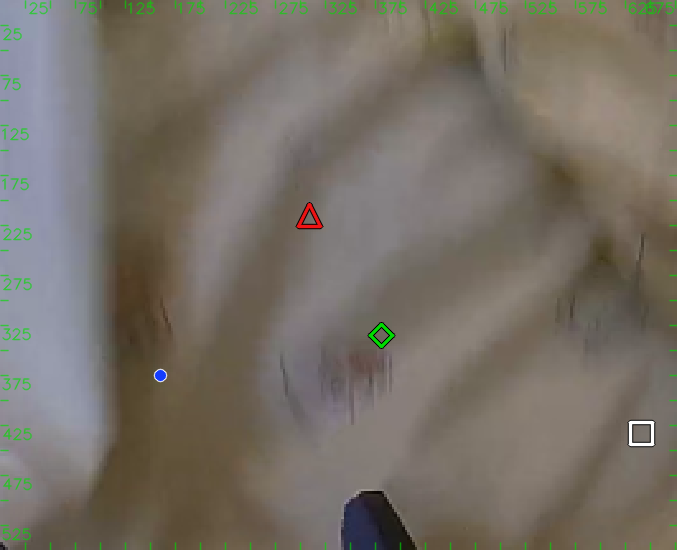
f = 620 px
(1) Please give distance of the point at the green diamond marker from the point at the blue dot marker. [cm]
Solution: 6.1 cm
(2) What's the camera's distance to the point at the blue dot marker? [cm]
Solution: 16.4 cm
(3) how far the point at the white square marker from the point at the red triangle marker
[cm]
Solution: 11.1 cm
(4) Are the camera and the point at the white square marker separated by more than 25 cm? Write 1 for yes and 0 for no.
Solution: 0
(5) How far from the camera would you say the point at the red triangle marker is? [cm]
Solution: 16.8 cm
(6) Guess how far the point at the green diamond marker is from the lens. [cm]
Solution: 16.3 cm
